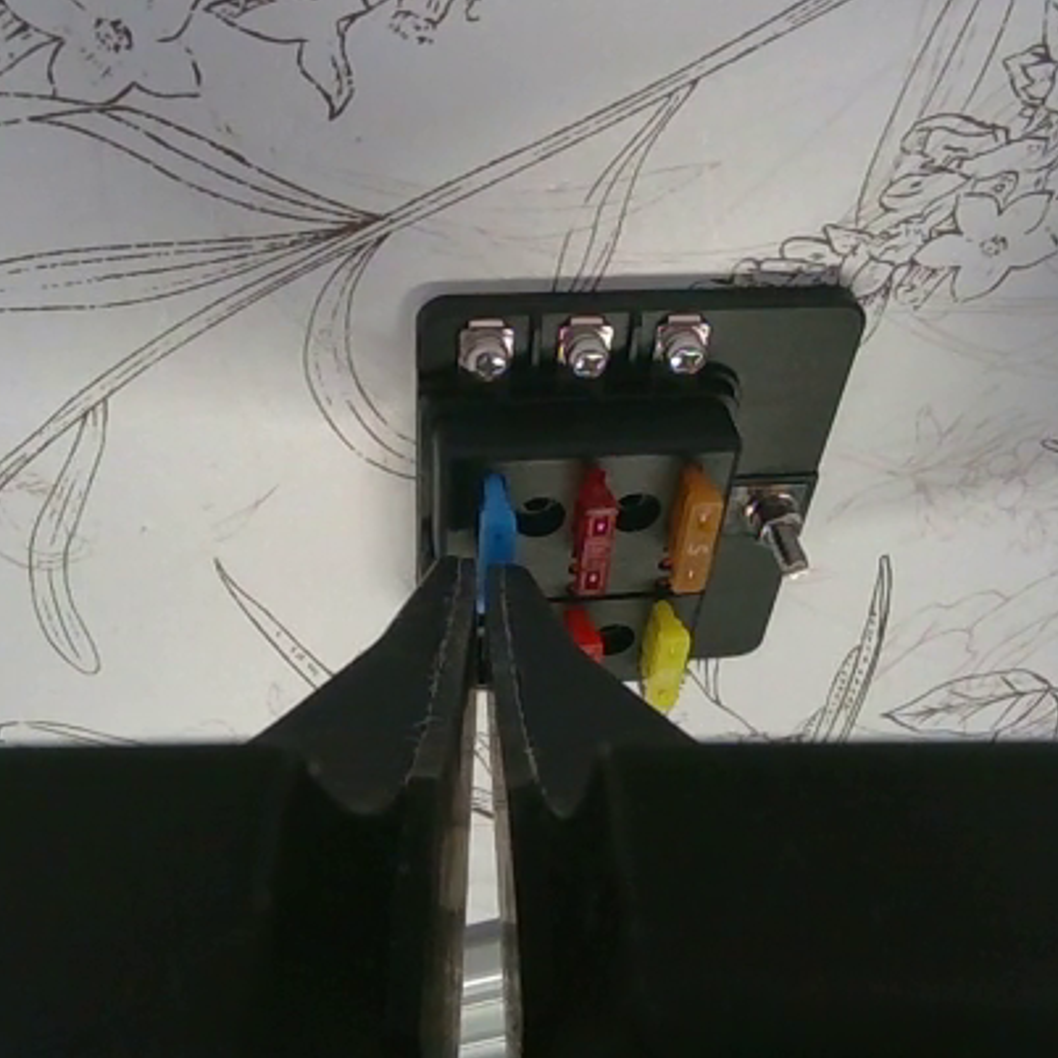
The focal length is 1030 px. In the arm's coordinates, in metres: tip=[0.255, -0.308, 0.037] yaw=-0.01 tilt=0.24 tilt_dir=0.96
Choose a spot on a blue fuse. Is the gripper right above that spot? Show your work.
Blue fuse: pixel (498, 525)
Going straight down, the gripper lands at: (440, 532)
Gap right in the picture ~ 0.008 m
Gap up in the picture ~ 0.007 m
Picture right, in the arm's axes = (cos(yaw), sin(yaw)) = (cos(-0.01), sin(-0.01)) = (1.000, -0.010)
Picture up, in the arm's axes = (-sin(yaw), cos(yaw)) = (0.010, 1.000)
Move = gap right * picture right + gap up * picture up = 0.008 * (1.000, -0.010) + 0.007 * (0.010, 1.000) = (0.008, 0.007) m
Target = tip + move = (0.255, -0.308) + (0.008, 0.007) = (0.263, -0.301) m
Distance to move = sqrt(0.008**2 + 0.007**2) = 0.011 m
Lined up (within 0.02 m)? 0.011 < 0.02, so yes
